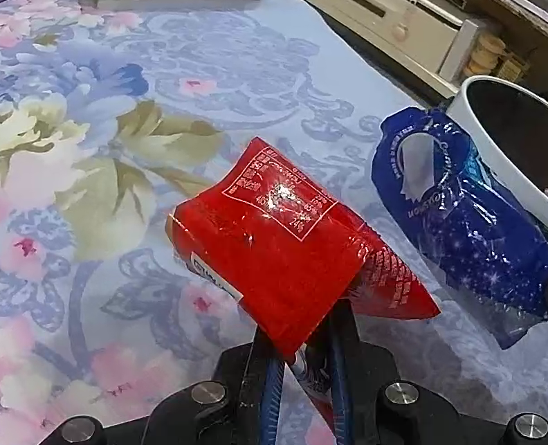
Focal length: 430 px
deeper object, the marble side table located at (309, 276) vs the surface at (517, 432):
No marble side table in this image.
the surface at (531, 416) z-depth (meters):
0.063
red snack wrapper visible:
True.
